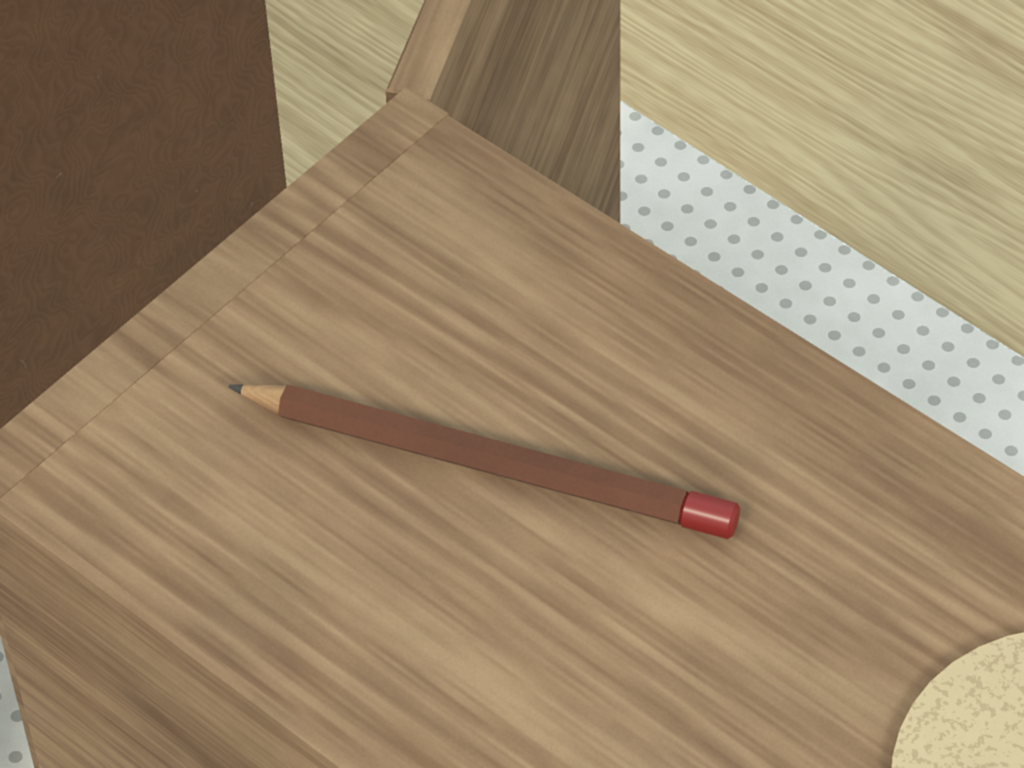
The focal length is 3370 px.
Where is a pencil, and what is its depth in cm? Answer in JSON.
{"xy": [499, 458], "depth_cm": 92.1}
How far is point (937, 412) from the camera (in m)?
1.328
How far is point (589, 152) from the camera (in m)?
1.288
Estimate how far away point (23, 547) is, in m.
0.929
